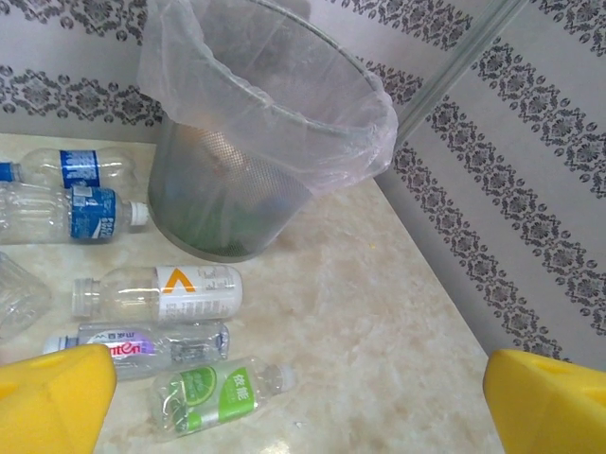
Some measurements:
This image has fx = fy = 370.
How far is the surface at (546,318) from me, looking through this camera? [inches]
Around 26.1in.
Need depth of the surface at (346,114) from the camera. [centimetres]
Around 50.2cm.
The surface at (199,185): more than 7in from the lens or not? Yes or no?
Yes.
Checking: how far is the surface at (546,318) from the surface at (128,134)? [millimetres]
Around 788mm.
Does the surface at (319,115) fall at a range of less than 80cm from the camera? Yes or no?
Yes.
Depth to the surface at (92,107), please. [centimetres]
Around 53.2cm.
